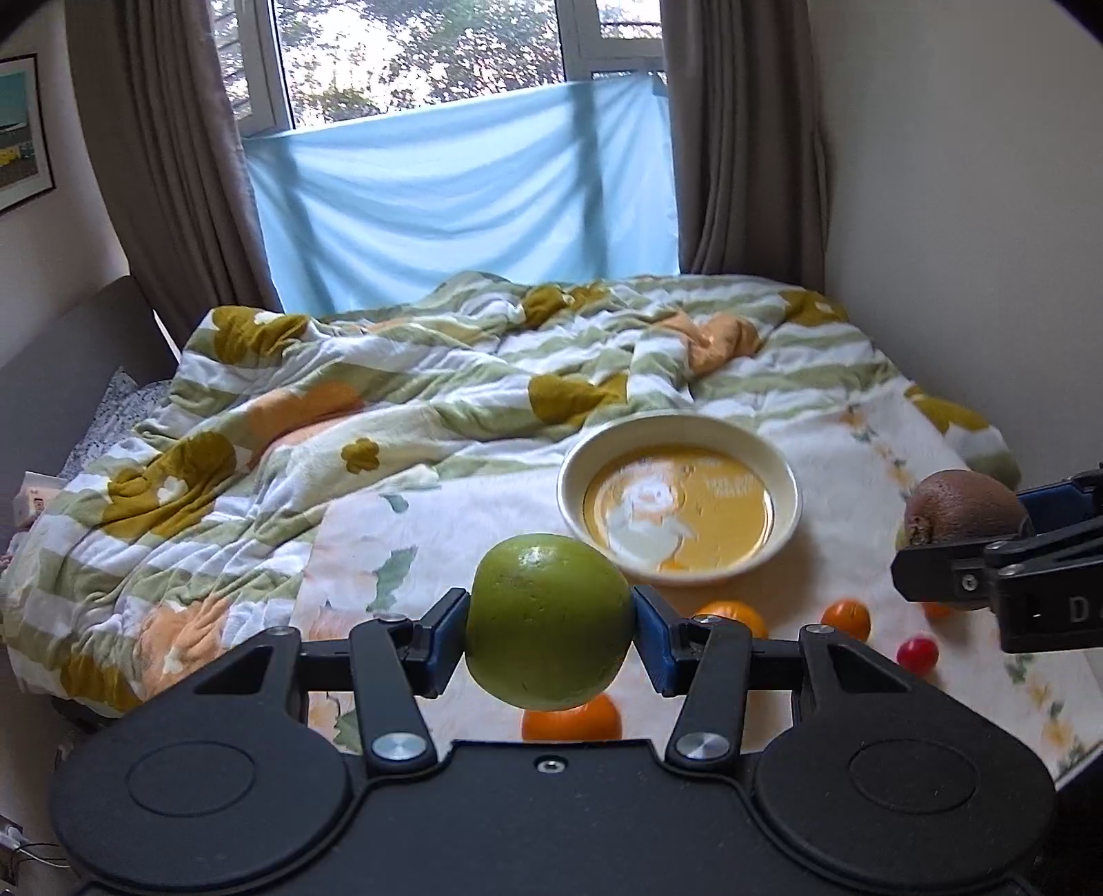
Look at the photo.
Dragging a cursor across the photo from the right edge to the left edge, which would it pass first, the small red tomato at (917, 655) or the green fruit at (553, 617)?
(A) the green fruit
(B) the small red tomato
(B) the small red tomato
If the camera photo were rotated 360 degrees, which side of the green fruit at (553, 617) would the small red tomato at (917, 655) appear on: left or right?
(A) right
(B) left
(A) right
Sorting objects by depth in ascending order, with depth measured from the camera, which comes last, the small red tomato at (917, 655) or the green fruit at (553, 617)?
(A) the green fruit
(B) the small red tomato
(B) the small red tomato
